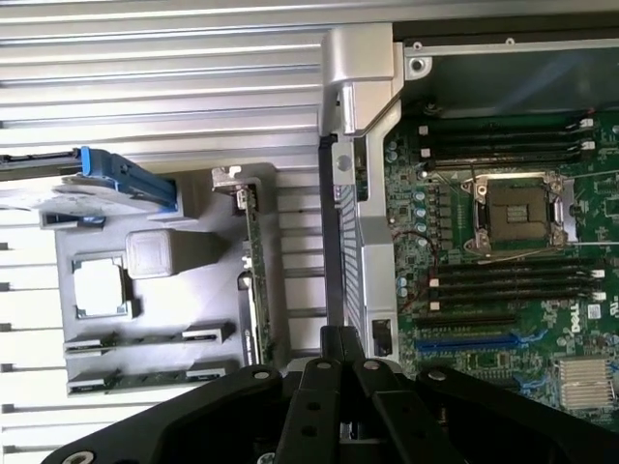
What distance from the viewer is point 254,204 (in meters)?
0.311

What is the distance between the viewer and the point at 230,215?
1.205 ft

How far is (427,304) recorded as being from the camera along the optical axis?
347mm

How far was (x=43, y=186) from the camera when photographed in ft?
0.713

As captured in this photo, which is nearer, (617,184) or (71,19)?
(617,184)

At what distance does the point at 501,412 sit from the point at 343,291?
251mm

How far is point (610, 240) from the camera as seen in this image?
0.345 m

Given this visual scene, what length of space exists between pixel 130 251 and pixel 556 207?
0.352m

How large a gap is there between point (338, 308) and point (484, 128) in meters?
0.213

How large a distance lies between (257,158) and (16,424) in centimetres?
35.5

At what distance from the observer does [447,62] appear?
0.696 ft

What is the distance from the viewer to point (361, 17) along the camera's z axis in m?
0.363

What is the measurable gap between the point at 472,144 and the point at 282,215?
18.7 cm

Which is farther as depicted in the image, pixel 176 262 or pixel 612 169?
pixel 612 169

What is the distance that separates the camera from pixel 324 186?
0.353 meters

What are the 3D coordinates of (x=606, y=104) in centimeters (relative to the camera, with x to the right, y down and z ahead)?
(26.0, -11.5, 32.9)

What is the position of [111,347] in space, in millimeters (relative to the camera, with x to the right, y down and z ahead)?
(-176, 100, 338)

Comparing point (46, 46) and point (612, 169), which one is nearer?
point (612, 169)

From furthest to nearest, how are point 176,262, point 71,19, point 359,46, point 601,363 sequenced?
1. point 71,19
2. point 601,363
3. point 176,262
4. point 359,46

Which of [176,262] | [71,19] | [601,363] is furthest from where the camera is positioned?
[71,19]

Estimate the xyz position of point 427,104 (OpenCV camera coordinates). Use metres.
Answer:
(0.098, -0.109, 0.313)

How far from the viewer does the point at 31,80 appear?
37.4 centimetres

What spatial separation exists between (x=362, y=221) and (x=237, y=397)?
135mm
